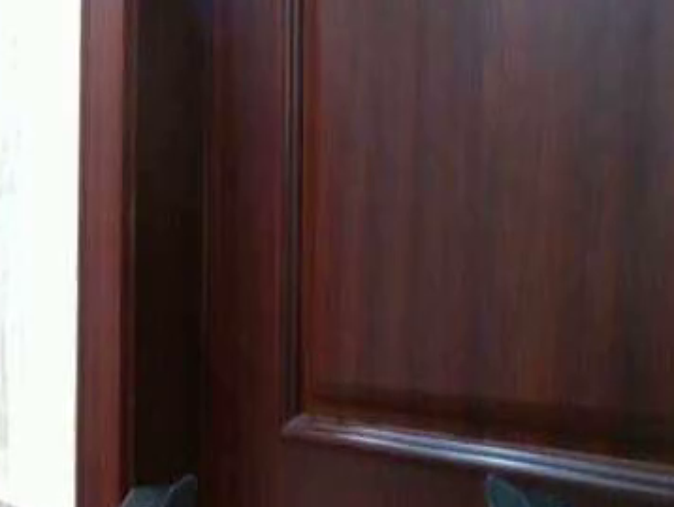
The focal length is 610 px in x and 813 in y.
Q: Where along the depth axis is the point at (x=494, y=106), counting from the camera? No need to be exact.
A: ~20 in
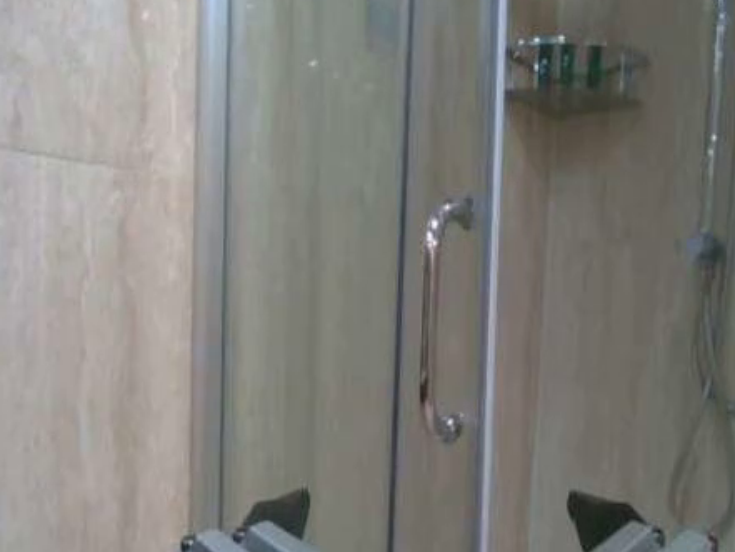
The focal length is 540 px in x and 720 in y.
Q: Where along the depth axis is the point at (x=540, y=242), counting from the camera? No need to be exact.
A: ~50 in
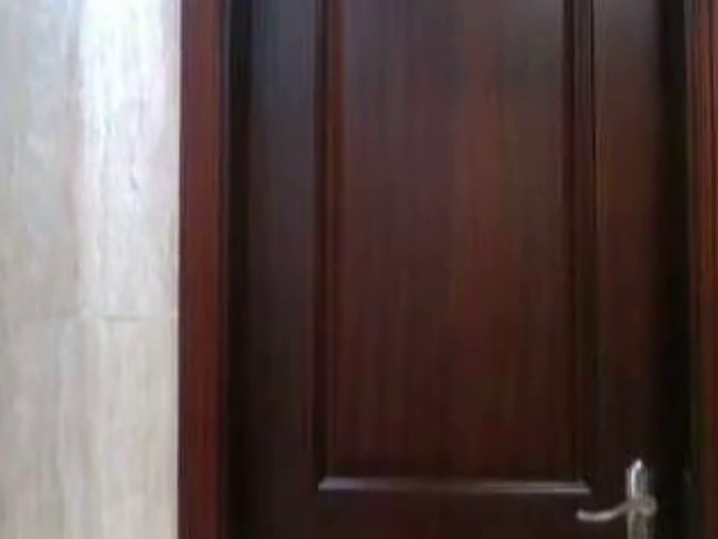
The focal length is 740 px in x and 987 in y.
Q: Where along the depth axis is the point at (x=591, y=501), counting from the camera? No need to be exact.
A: ~44 in
